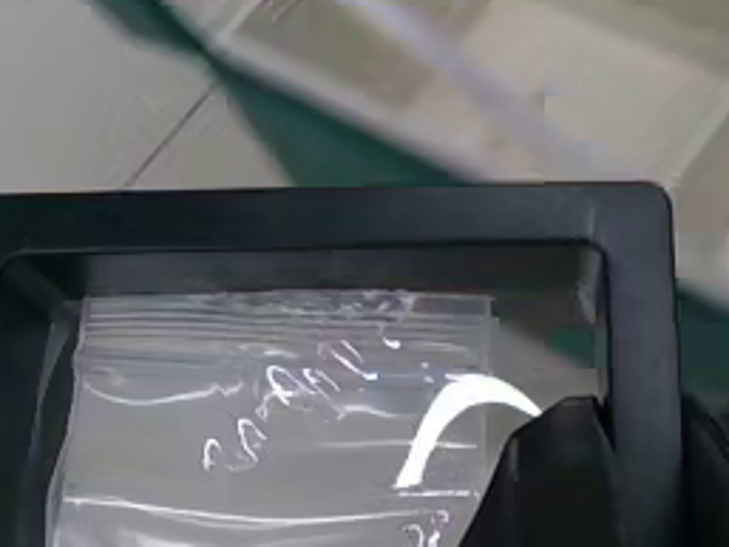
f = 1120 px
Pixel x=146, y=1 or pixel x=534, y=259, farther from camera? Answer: pixel x=146, y=1
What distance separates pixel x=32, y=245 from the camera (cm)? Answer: 11.2
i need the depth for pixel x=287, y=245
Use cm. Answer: 10.7
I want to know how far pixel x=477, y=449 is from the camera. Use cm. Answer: 10.4
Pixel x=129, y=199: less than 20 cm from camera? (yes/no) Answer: yes
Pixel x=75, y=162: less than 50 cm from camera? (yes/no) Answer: yes
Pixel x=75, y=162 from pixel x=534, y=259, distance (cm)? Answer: 20.5
